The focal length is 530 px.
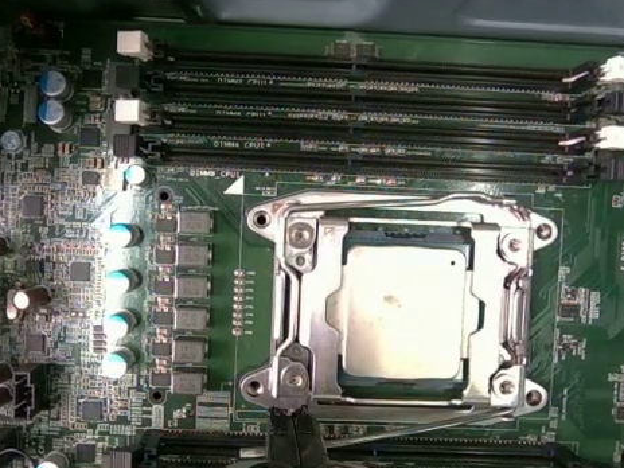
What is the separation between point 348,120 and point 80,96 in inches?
3.51

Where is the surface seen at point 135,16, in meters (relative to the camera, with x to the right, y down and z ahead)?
(-0.058, -0.072, 0.173)

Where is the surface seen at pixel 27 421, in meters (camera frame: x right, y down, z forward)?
(-0.096, 0.063, 0.169)

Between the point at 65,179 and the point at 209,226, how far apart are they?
5.1 cm

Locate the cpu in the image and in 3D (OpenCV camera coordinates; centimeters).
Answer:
[402, 303], at (2.9, 2.2, 17.4)

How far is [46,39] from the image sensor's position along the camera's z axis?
17.0cm

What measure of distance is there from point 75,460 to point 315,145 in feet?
0.436

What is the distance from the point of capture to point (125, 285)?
0.540ft

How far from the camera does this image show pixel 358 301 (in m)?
0.173

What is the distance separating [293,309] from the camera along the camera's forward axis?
0.173 m

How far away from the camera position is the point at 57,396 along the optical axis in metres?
0.170

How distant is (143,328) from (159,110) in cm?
7.1

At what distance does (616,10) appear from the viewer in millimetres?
168

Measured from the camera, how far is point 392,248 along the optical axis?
0.174m

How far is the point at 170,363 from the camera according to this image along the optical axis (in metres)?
0.173
